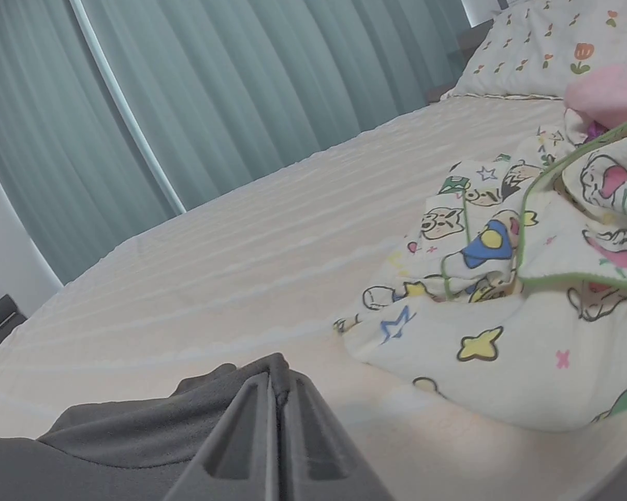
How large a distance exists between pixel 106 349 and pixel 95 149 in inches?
62.01

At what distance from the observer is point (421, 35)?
1039 millimetres

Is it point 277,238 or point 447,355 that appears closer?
point 447,355

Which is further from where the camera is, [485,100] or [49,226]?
[49,226]

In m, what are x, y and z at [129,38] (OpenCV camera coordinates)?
(-0.928, -1.125, 0.946)

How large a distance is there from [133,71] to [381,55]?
1275 mm

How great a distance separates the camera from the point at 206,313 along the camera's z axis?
10.95 inches

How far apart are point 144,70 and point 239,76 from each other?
0.54 m

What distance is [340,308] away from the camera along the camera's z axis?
208mm

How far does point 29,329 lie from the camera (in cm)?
53.1

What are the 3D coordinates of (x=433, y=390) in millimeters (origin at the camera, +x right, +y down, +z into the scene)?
(58, 65, 116)

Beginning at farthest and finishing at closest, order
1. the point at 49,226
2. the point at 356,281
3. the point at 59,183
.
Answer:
the point at 49,226 > the point at 59,183 > the point at 356,281

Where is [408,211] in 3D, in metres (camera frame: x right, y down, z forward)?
(0.108, -0.043, 0.299)

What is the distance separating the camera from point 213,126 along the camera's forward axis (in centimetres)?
121.0

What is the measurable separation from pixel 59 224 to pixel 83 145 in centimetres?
70.9

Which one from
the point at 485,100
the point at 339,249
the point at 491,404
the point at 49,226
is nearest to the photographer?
the point at 491,404

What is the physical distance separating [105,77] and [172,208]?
0.87 meters

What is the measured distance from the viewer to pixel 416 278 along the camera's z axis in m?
0.17

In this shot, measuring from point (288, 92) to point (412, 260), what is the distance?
122.4 cm

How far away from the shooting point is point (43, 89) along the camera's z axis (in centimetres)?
97.6

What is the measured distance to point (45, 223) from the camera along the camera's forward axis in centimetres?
142.4

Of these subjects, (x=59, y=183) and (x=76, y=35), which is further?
(x=59, y=183)

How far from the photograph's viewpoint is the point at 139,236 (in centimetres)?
107.2
